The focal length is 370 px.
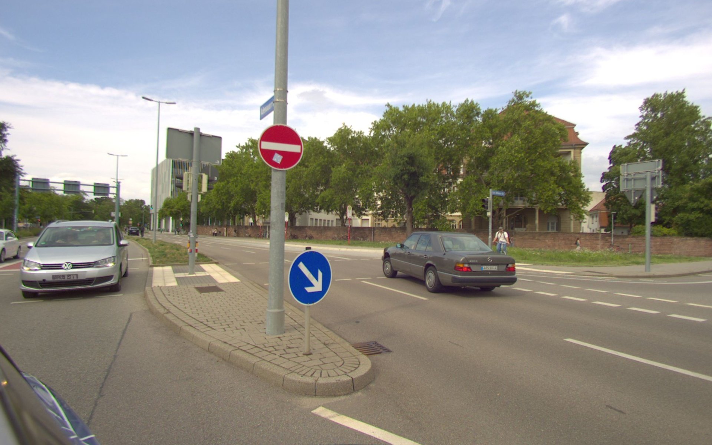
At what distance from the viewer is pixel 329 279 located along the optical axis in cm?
1109

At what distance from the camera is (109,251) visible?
28.8 ft

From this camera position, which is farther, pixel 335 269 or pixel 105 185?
pixel 105 185

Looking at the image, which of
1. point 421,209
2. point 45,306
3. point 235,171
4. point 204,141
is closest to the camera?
point 45,306

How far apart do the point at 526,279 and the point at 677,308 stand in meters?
2.78

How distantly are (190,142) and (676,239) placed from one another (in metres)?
52.8

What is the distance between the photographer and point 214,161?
487 inches

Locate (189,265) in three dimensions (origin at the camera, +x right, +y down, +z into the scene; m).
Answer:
(-6.26, 1.68, 14.42)

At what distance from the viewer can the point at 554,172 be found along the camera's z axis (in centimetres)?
4145

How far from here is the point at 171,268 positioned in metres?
13.6

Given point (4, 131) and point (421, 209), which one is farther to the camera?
point (4, 131)

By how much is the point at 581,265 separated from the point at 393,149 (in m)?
17.3

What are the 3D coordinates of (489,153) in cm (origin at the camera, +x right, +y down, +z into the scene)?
(1853, -878, 4929)

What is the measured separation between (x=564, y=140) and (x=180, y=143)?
46.5 meters

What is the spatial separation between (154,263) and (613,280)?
1677cm

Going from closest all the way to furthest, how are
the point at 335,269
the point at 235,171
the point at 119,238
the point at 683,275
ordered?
the point at 119,238, the point at 335,269, the point at 683,275, the point at 235,171

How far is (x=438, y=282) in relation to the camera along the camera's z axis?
27.6 ft

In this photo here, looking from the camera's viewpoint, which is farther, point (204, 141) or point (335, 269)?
point (335, 269)

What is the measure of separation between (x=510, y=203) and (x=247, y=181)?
42007 millimetres

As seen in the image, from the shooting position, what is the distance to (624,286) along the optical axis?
35.5ft

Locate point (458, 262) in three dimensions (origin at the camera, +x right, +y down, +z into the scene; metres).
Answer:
(2.25, 0.84, 7.72)

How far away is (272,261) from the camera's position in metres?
16.5

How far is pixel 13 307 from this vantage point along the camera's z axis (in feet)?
22.7
